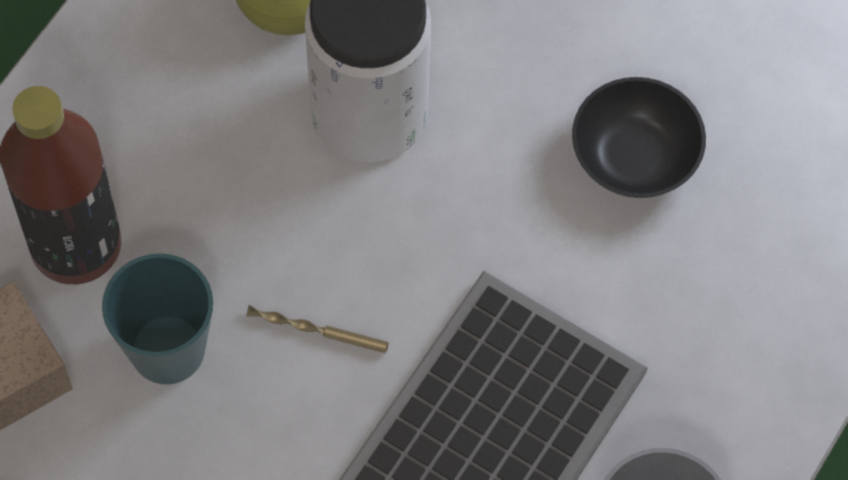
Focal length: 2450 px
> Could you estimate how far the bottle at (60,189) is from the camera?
1.54 m
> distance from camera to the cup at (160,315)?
1.66 m
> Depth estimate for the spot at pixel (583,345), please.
1.64 m
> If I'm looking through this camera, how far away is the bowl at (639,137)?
1.72 m
